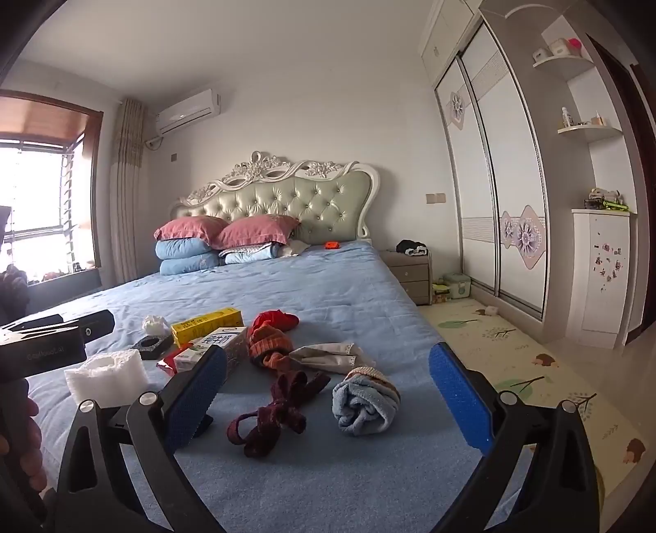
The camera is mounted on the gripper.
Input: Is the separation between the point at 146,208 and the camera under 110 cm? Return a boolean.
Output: false
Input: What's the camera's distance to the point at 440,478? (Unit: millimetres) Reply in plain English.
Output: The point at 440,478 lies at roughly 107 mm from the camera.
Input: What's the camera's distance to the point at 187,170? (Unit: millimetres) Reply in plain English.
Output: The point at 187,170 has a depth from the camera of 2235 mm.
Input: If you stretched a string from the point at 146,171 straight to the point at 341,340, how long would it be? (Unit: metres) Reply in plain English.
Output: The distance from the point at 146,171 to the point at 341,340 is 3.114 m.
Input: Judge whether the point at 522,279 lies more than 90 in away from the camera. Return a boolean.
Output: false
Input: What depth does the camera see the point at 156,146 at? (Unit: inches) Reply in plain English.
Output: Looking through the camera, the point at 156,146 is about 86.7 in away.
